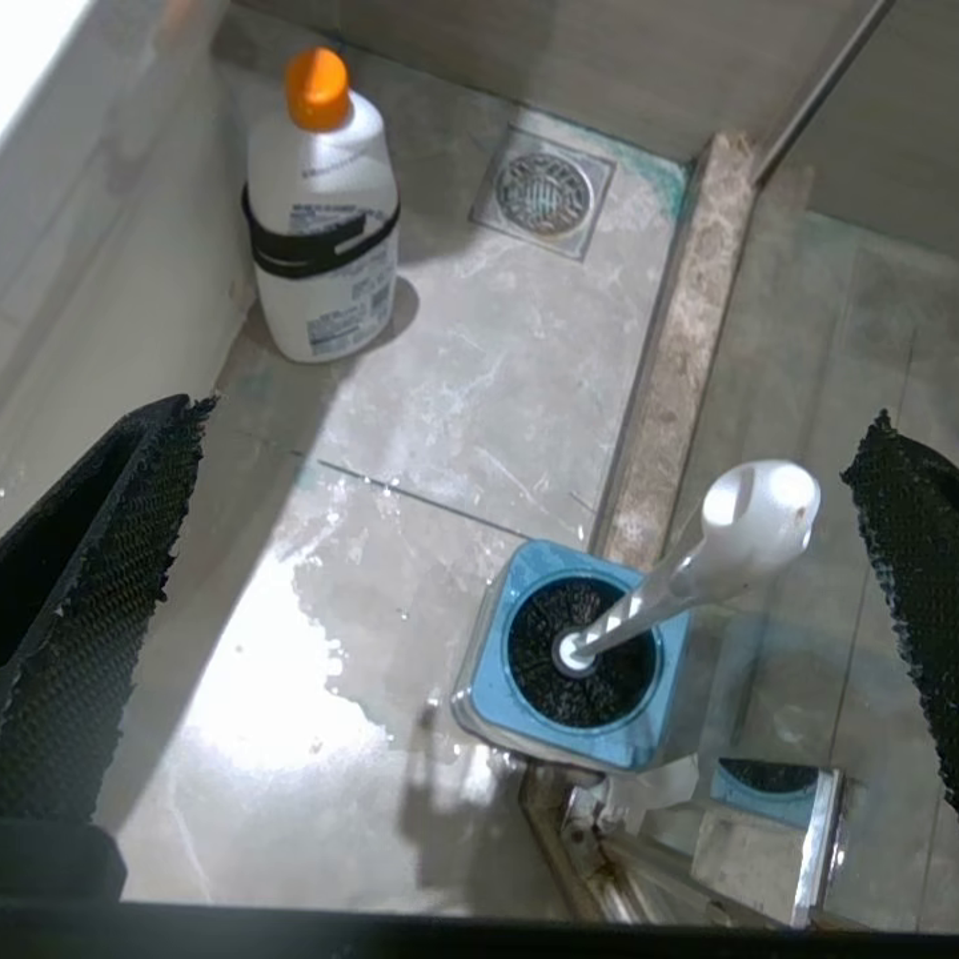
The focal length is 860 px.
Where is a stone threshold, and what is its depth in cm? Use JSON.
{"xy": [678, 333], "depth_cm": 64.2}
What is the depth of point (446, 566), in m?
0.624
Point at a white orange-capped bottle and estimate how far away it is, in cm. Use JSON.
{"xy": [322, 212], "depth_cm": 46.8}
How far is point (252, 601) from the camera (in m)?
0.602
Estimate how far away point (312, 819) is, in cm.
57.1
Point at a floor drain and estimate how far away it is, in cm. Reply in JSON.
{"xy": [542, 195], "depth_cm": 71.6}
